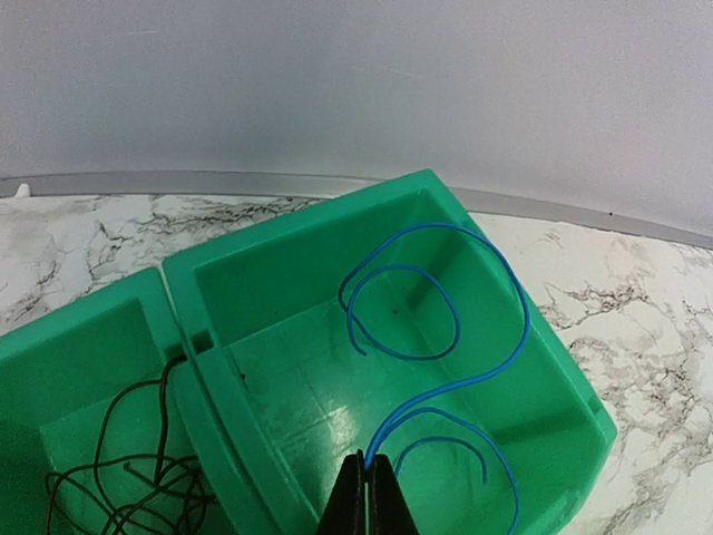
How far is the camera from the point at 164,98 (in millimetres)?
199

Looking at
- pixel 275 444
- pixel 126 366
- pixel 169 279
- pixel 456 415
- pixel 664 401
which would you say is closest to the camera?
pixel 169 279

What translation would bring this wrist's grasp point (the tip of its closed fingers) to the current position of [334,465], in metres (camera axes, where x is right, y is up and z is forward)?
(-0.015, -0.039, 0.073)

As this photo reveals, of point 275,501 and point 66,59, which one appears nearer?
point 275,501

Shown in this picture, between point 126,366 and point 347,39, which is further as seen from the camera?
point 347,39

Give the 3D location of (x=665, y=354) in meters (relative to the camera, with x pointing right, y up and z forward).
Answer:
(0.249, -0.066, 0.236)

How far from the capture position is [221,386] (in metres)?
0.102

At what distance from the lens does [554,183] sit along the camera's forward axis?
0.941 feet

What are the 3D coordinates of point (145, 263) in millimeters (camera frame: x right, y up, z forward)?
(-132, 7, 201)

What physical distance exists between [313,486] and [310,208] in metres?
0.127

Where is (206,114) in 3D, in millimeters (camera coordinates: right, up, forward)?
(-102, 105, 215)

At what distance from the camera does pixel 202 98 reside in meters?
0.204

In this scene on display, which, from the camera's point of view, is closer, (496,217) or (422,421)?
(422,421)

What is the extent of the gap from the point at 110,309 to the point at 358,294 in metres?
0.132

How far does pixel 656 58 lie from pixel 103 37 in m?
0.348

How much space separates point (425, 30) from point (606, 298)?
231 millimetres

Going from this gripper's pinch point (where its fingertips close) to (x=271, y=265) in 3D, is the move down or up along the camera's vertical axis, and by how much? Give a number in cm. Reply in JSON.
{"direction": "up", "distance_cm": 5.7}

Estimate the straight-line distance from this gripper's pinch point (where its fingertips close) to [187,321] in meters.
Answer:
0.070

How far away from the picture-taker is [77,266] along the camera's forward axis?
190 millimetres

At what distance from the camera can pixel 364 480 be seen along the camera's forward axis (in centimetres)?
7.8

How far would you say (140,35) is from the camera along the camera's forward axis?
0.157 metres

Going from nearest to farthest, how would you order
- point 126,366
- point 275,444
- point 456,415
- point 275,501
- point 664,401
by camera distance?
point 275,501
point 126,366
point 275,444
point 456,415
point 664,401

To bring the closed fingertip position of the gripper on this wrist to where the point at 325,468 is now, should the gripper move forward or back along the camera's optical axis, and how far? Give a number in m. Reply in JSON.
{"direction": "forward", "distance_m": 0.071}

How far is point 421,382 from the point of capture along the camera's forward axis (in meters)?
0.193

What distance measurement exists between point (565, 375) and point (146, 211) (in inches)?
9.93

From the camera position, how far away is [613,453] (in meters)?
0.190

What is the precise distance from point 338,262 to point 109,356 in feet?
0.359
